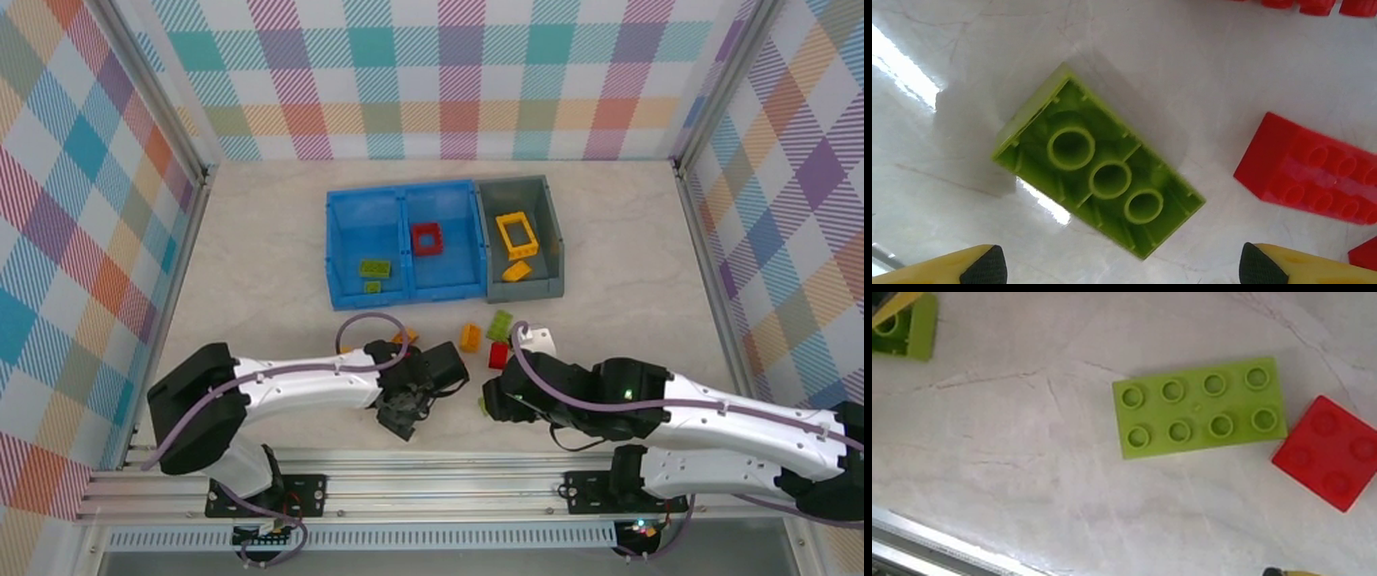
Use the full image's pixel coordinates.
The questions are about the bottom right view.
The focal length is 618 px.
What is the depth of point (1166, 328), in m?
0.264
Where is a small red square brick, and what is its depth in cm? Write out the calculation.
Location: (1335, 451)
Endpoints: (1308, 488), (1357, 417)
Apparent size = √((1357 − 1308)² + (488 − 417)²) = 86 px
Real size ≈ 3.1 cm
Depth = focal length × real size ÷ apparent size = 618 × 3.1 ÷ 86 = 22.3 cm
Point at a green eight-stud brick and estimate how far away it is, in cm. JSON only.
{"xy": [1200, 407], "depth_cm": 23.8}
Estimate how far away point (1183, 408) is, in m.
0.240
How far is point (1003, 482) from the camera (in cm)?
27.8
